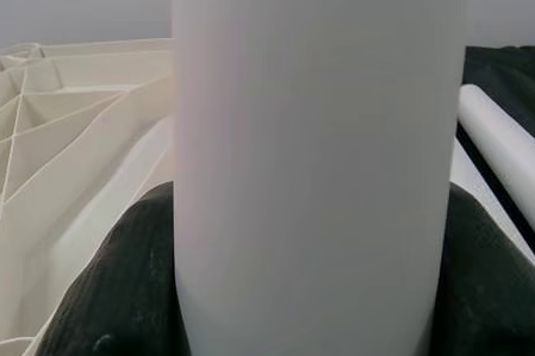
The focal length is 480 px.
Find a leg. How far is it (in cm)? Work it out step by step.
Pixel: (328, 105)
Opposite edges: (176, 152), (452, 152)
Apparent size = 452 − 176 = 276 px
Actual size ≈ 3.4 cm
Depth = focal length × actual size / apparent size = 480 × 3.4 / 276 = 5.9 cm
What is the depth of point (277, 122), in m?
0.05
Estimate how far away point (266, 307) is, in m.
0.06
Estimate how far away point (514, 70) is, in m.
0.45
